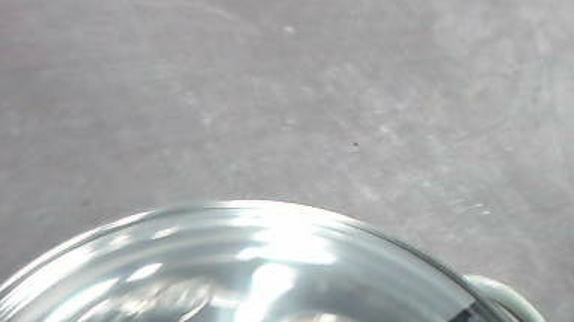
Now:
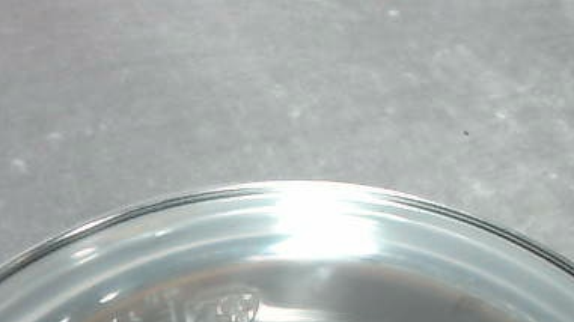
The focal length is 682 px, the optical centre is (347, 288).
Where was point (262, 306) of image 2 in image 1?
[217, 294]
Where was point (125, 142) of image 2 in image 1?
[52, 142]
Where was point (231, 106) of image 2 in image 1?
[148, 111]
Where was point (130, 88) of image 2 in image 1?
[51, 90]
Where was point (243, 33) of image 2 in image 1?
[154, 42]
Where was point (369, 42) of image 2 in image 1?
[269, 57]
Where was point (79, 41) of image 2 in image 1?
out of view
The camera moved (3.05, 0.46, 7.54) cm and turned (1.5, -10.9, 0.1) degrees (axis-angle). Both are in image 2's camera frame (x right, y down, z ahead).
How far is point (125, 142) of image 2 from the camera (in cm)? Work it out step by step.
Same point in image 1: (52, 142)
Lens distortion: small
With the camera's turn undone = (52, 142) rotated by (-1.5, 10.9, -0.1) degrees = (197, 169)
Parallax in x = 197 - 125 = 72 px
Pixels from centre = 197 - 347 = -150 px
Depth = (focal length * move right - pixels from centre * move ahead) / parallax = (682 * 3.05 - (-150) * 7.54) / 72 = (2080.1 - (-1131)) / 72 = 3211.1 / 72 = 44.6 cm
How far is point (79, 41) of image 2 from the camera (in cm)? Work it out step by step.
Same point in image 1: out of view, so can't triangulate
Depth by eye ≈ 50.6 cm
